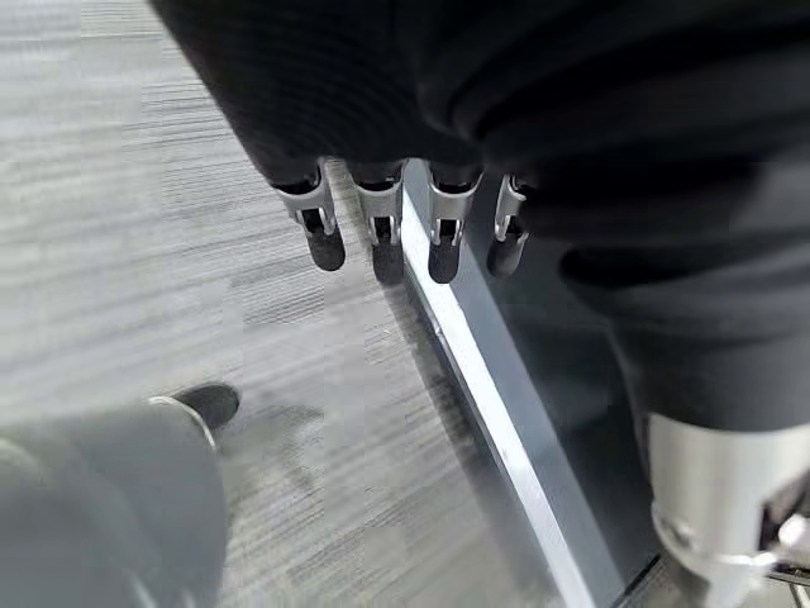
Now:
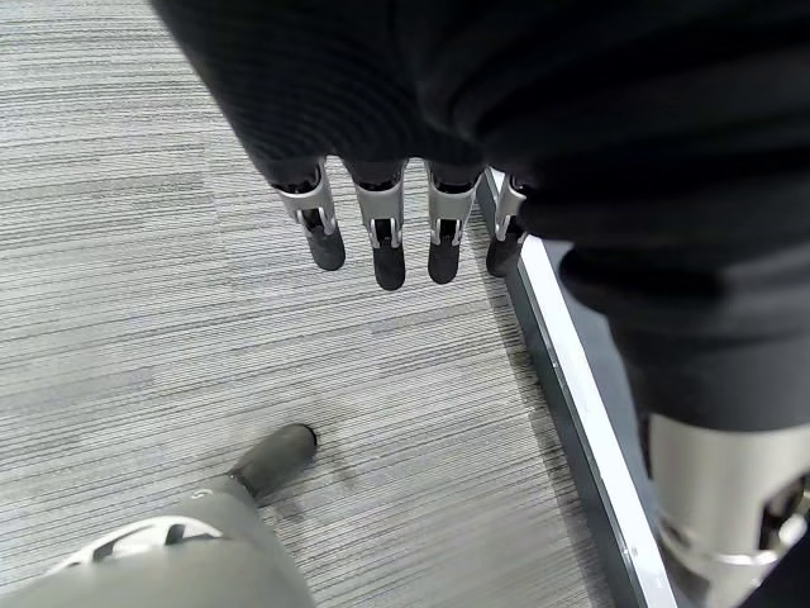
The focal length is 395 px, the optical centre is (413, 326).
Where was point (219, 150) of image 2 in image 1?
[84, 68]
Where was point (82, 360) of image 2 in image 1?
out of view
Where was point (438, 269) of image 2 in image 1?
on the gripper
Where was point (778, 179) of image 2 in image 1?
on the gripper
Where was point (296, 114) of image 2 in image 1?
on the gripper
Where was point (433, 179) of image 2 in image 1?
on the gripper
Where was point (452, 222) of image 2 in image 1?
on the gripper
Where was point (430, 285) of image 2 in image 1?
hidden
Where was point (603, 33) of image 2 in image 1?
on the gripper
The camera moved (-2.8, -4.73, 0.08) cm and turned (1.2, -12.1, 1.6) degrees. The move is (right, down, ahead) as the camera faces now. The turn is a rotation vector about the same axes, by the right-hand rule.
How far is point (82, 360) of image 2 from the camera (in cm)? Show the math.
In image 1: out of view, so can't triangulate
Estimated depth ≈ 46.8 cm
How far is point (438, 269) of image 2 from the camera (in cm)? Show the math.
In image 1: it moves with the camera, so can't triangulate
Estimated depth ≈ 18.1 cm
